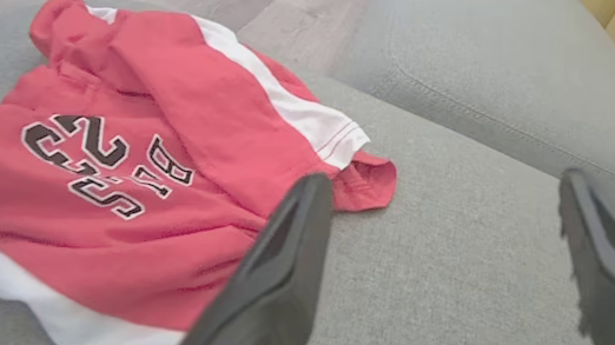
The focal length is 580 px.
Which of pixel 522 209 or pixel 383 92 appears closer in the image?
pixel 522 209

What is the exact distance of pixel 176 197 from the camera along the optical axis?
0.251 meters

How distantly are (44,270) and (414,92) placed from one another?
0.477 meters

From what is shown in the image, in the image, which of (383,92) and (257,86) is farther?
(383,92)

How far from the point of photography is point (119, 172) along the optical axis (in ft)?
0.866

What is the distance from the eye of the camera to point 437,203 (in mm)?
359

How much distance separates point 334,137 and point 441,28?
47.7 cm

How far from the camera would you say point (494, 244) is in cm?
34.1

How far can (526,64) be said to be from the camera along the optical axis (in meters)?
0.720

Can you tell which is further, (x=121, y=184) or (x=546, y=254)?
(x=546, y=254)

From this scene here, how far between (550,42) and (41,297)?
2.723ft

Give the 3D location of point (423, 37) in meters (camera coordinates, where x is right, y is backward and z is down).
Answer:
(0.143, -0.702, -0.170)

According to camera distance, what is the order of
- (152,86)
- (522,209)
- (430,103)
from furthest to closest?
(430,103) → (522,209) → (152,86)

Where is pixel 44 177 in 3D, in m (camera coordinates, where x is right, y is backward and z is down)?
(-0.094, -0.235, 0.001)

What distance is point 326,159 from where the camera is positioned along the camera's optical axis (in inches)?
12.26

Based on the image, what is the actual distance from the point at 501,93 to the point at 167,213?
0.502m

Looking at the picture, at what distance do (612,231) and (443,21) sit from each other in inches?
28.54

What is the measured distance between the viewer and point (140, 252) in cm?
22.4

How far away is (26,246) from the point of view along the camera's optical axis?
0.226 metres

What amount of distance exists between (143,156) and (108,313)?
0.077m

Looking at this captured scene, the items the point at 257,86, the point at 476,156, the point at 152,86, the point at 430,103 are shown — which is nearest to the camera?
the point at 152,86

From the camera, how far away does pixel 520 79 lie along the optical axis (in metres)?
0.679

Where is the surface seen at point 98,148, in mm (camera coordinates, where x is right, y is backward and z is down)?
(-84, -263, -10)
